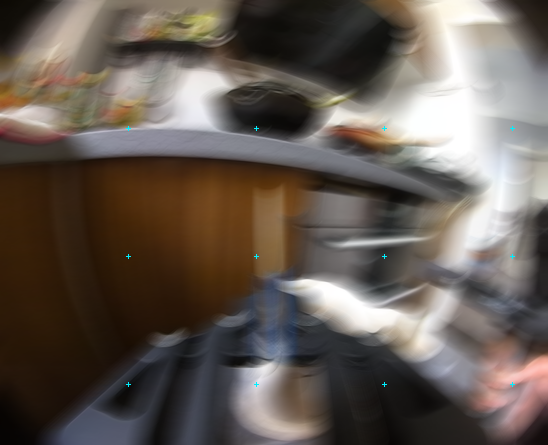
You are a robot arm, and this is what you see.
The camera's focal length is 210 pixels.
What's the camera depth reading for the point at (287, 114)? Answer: 20.6 inches
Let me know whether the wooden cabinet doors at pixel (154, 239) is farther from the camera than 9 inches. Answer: yes
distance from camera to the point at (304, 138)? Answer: 39.0 inches
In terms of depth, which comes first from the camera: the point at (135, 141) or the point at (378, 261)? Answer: the point at (135, 141)
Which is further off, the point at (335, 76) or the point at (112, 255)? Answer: the point at (335, 76)
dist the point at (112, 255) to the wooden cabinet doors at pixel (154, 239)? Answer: 3.7 inches
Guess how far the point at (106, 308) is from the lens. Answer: 12.3 inches
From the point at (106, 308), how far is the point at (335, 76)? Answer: 49.3 inches
